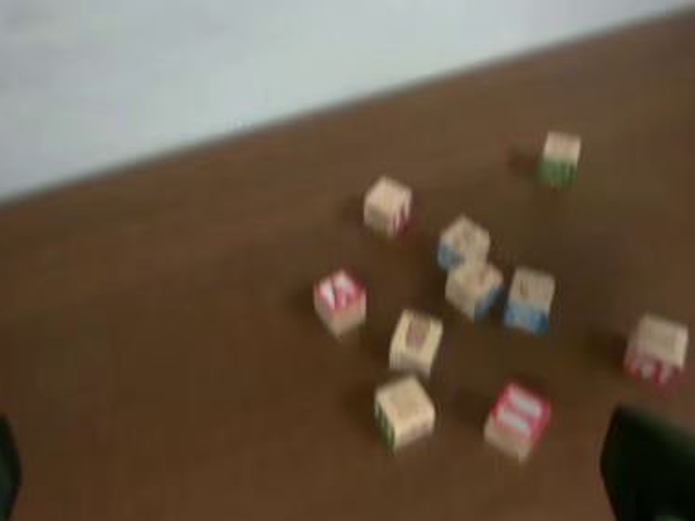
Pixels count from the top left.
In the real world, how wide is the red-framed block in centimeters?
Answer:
3.2
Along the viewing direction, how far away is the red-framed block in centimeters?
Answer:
38.8
